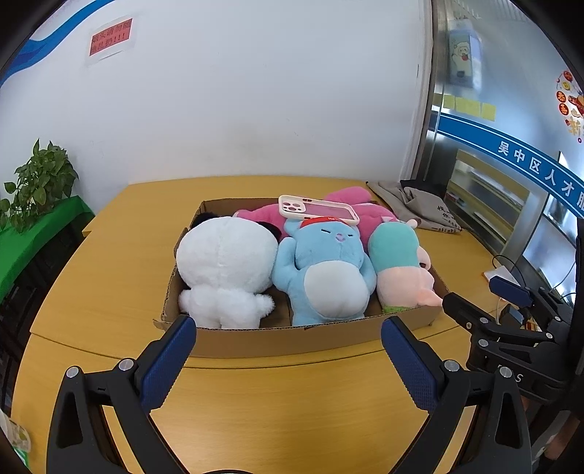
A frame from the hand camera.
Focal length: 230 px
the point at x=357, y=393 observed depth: 26 cm
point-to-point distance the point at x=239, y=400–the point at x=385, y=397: 20 cm
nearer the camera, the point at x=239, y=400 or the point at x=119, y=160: The point at x=239, y=400
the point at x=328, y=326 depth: 26 cm
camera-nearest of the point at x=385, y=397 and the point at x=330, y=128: The point at x=385, y=397
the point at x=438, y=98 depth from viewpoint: 70 cm
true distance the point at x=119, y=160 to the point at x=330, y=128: 93 cm
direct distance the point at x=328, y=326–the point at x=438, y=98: 115 cm
